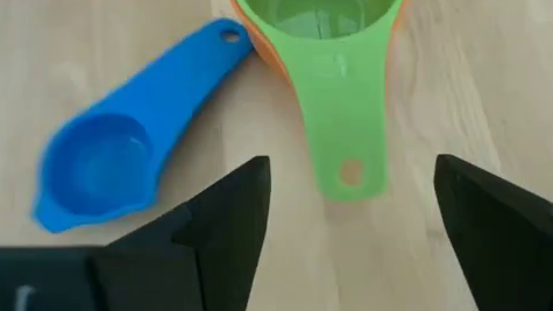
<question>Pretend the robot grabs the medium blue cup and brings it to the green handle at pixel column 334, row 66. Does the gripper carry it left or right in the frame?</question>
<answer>right</answer>
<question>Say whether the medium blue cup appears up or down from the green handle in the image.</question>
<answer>down</answer>
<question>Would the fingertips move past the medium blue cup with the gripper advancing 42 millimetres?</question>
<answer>no</answer>
